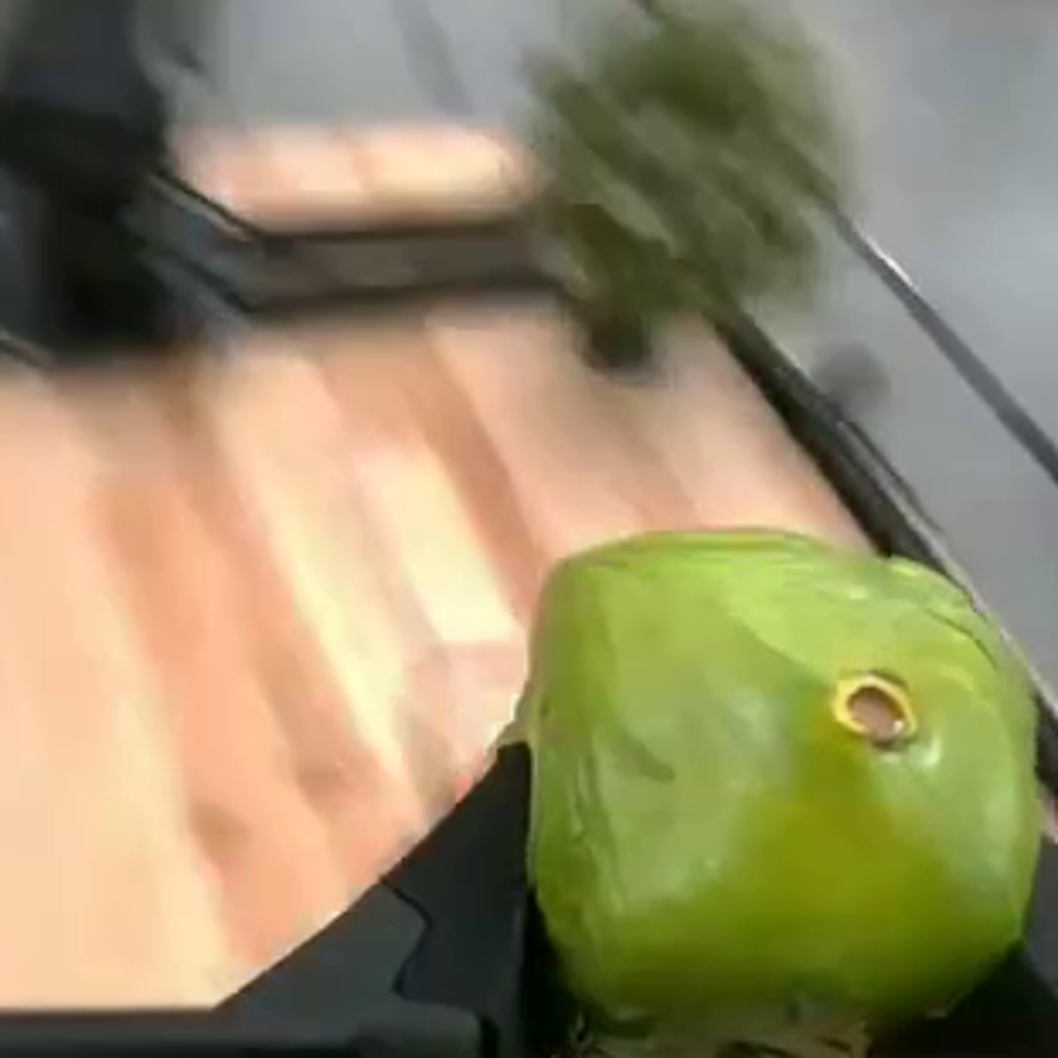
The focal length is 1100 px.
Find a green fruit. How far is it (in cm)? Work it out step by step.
Position in the image: (780, 699)
Edges: (534, 825), (1032, 780)
Size in pixels = sqrt((1032 - 534)^2 + (825 - 780)^2) = 500 px
Real size: about 3.3 cm
Distance from the camera = focal length * real size / size in pixels = 1100 * 3.3 / 500 = 7.3 cm
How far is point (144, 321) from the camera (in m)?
0.60
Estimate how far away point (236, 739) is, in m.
0.48
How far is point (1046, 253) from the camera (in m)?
2.67
